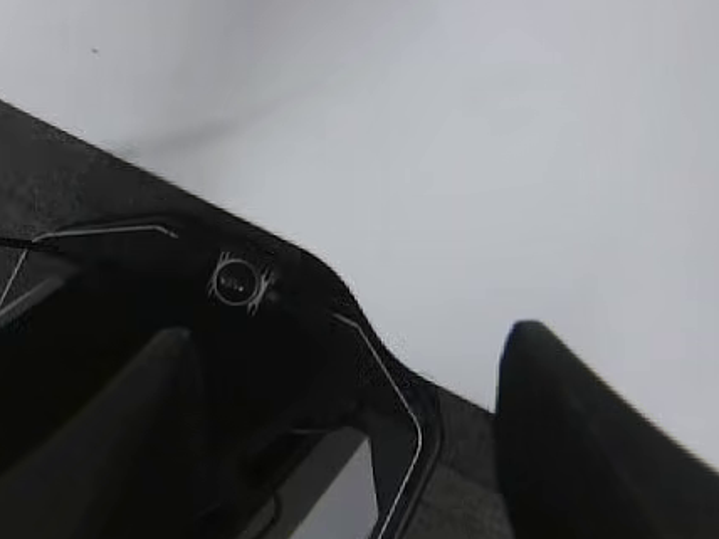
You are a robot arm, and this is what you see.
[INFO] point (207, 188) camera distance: 32.6 cm
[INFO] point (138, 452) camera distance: 9.2 cm
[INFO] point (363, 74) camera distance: 31.4 cm
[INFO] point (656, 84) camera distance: 29.4 cm
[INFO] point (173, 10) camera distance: 32.9 cm
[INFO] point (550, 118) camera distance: 30.0 cm
